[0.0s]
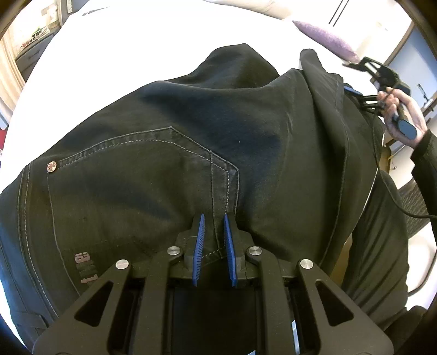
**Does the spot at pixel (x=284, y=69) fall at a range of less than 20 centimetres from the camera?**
no

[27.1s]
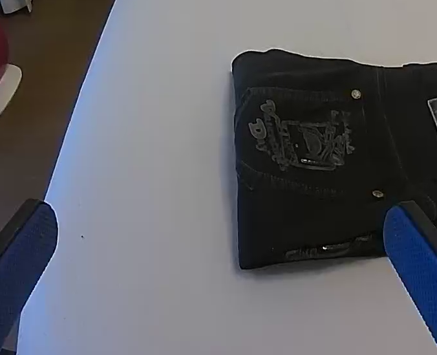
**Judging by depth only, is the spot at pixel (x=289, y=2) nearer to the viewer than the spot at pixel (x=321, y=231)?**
no

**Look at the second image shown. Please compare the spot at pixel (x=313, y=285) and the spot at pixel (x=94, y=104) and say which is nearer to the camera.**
the spot at pixel (x=313, y=285)

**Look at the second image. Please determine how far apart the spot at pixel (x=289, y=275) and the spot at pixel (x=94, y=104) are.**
about 31.4 centimetres

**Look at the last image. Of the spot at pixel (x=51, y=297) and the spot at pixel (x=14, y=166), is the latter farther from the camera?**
yes

